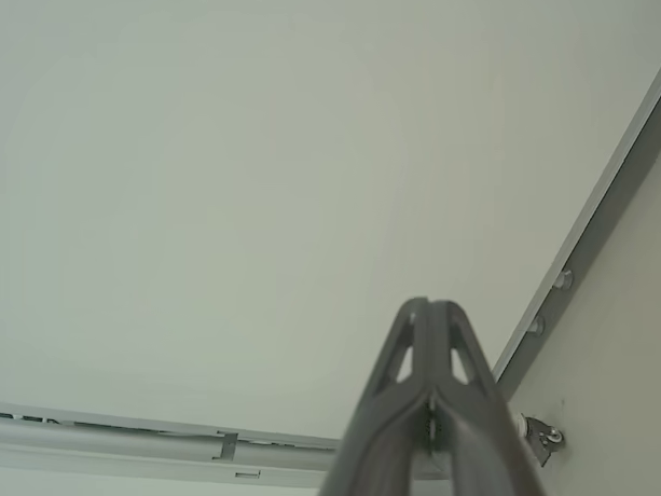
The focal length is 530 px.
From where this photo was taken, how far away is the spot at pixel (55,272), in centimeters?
The depth of the spot at pixel (55,272) is 73.6 cm.
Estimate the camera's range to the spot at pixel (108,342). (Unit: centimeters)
From where the picture was taken, the spot at pixel (108,342) is about 80.4 cm away.
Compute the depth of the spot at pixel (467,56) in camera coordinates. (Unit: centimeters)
The estimated depth of the spot at pixel (467,56) from the camera is 59.6 cm.
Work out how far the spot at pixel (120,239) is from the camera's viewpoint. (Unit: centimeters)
The camera is separated from the spot at pixel (120,239) by 71.5 cm.
